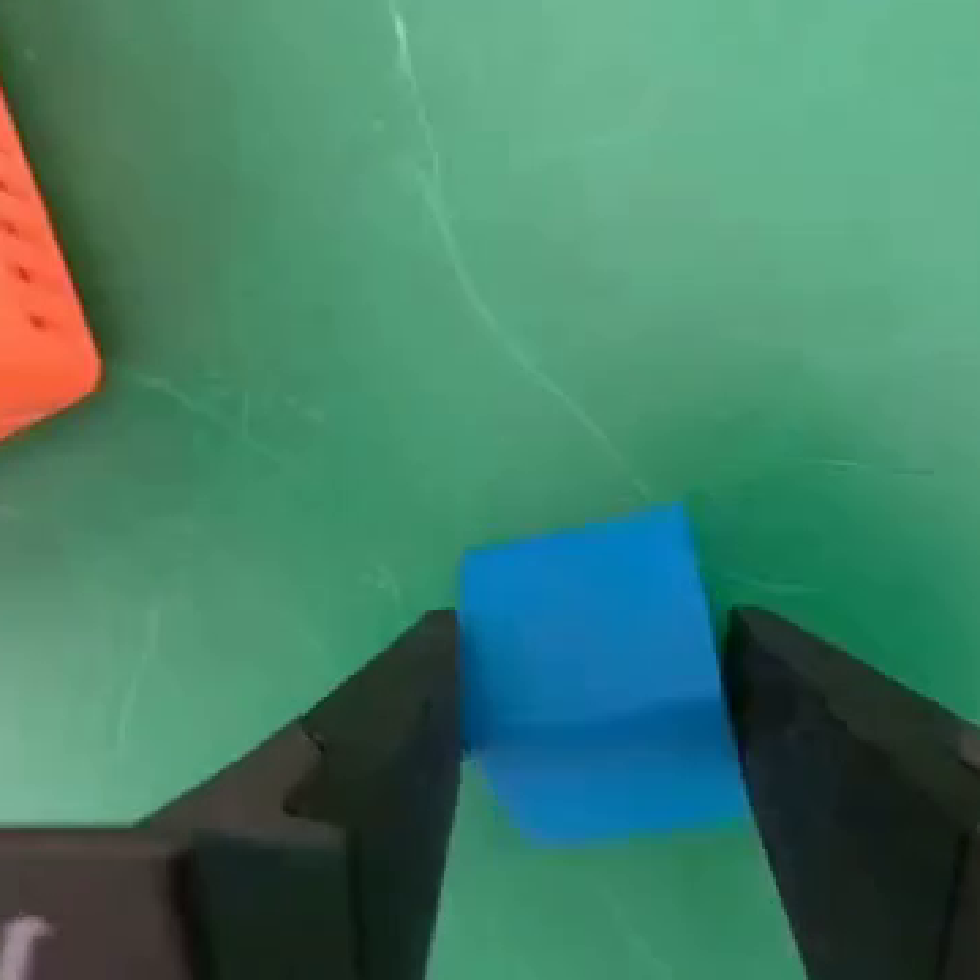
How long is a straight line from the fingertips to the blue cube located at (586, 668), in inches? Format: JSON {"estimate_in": 0.6}
